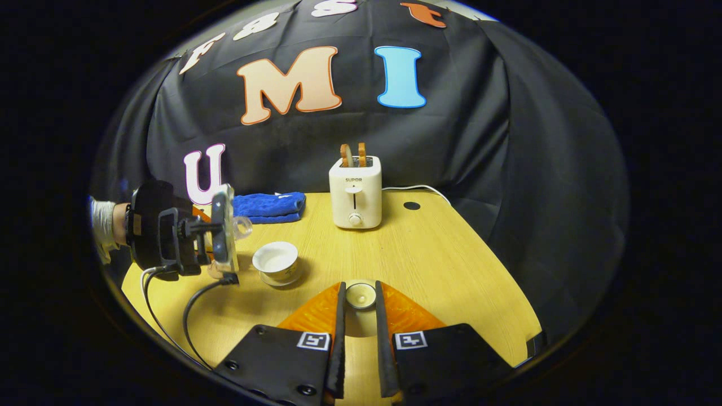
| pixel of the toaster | column 355, row 192 |
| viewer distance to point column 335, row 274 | 0.32 metres. |
